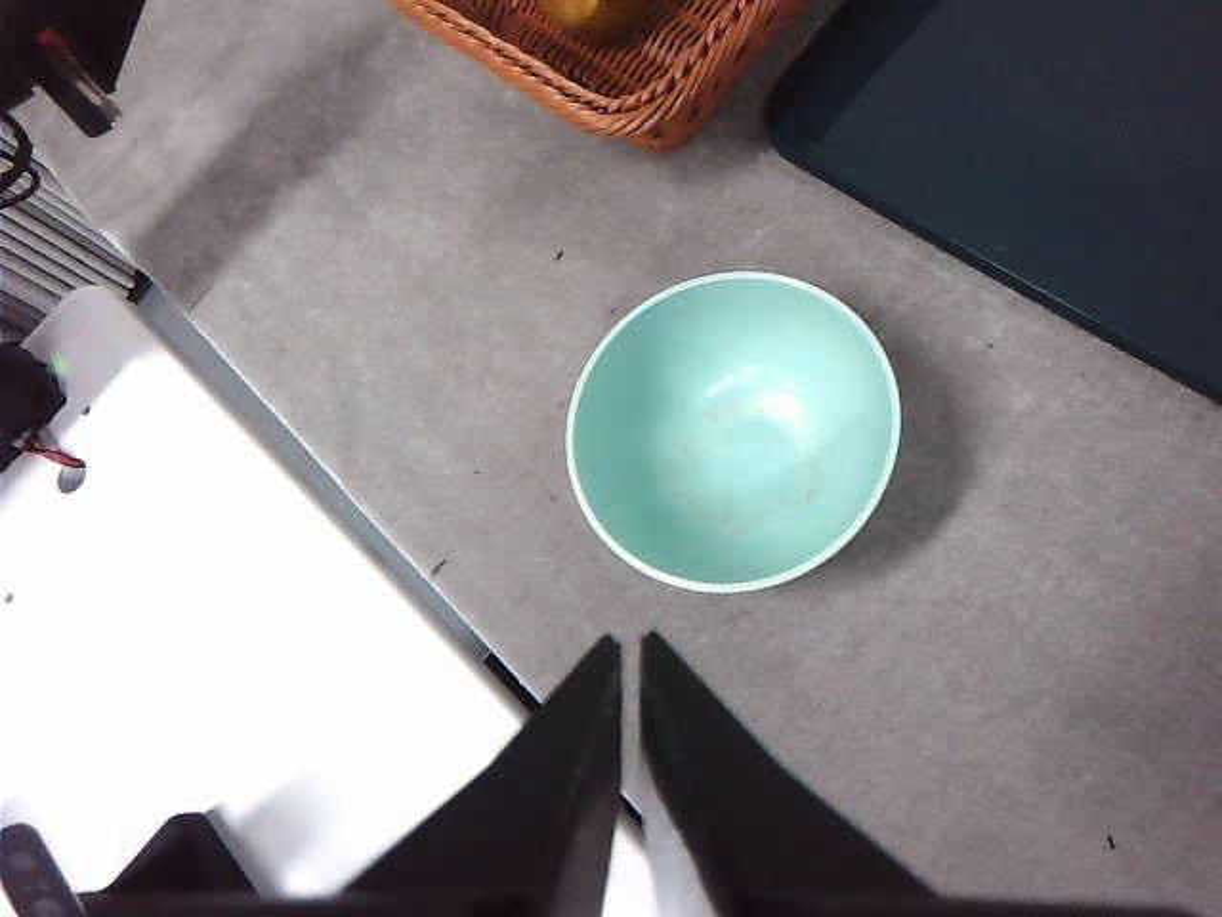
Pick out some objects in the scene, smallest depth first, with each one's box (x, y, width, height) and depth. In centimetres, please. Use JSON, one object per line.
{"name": "brown wicker basket", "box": [393, 0, 411, 151], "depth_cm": 35.1}
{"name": "dark tray", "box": [769, 0, 453, 399], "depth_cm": 35.3}
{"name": "mint green bowl", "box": [565, 271, 336, 321], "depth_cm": 36.2}

